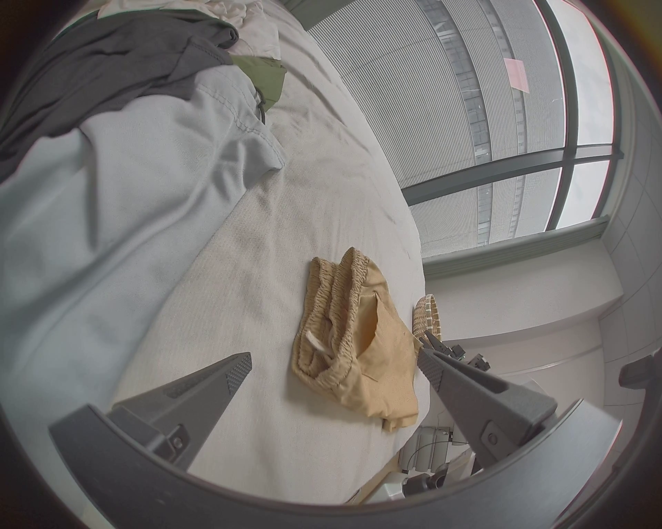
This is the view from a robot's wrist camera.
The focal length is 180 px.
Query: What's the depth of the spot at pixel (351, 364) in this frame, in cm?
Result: Depth: 16.1 cm.
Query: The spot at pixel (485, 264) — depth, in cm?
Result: Roughly 154.6 cm from the viewpoint.
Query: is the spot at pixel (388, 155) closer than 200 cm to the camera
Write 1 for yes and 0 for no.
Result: 1
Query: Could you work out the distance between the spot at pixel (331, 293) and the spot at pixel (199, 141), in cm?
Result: About 18.8 cm.
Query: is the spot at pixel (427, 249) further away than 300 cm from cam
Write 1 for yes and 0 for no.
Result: 0
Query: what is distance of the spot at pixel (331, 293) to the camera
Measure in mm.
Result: The depth is 198 mm.
